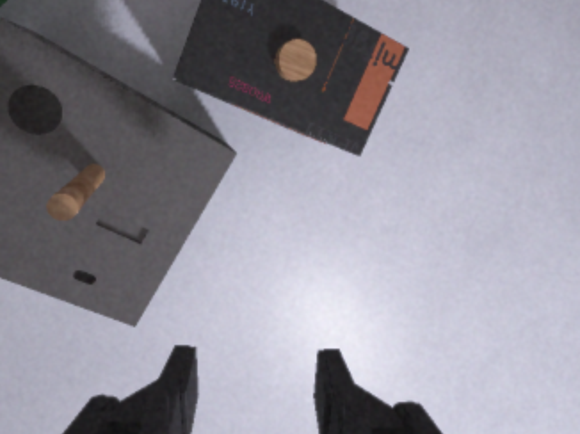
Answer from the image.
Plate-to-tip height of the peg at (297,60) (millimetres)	6 millimeters
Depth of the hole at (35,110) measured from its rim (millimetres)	14 millimeters
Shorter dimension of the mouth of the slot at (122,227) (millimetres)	9 millimeters
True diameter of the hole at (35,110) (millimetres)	22 millimeters
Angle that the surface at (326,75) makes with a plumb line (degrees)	90°
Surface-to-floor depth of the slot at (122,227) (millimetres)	3 millimeters
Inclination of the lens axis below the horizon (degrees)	64°
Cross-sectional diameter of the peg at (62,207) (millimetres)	10 millimeters
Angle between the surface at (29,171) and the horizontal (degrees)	0°
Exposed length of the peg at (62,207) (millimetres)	53 millimeters
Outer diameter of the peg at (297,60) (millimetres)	17 millimeters
